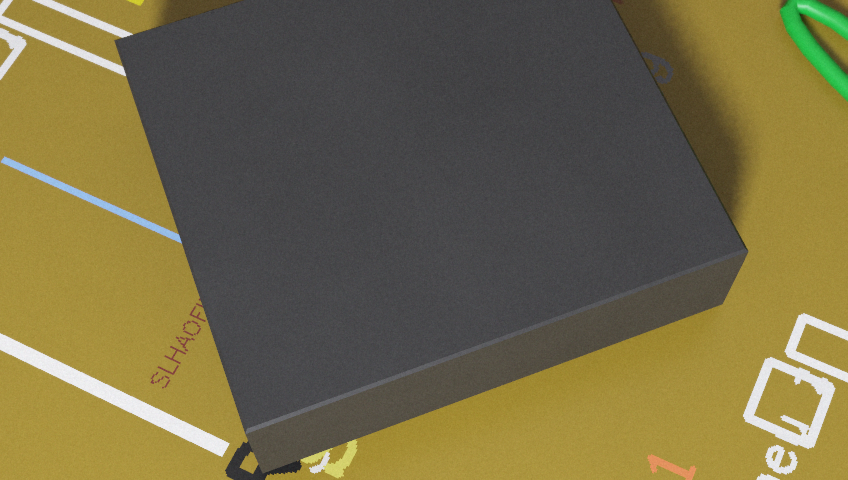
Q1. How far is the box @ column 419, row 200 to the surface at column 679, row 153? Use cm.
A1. Close to 6.6 cm.

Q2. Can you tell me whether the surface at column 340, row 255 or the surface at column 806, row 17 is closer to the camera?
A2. The surface at column 340, row 255 is closer.

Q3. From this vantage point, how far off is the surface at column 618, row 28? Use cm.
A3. It's roughly 34.4 cm from the lens.

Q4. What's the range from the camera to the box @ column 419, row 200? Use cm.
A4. That's 32.3 cm.

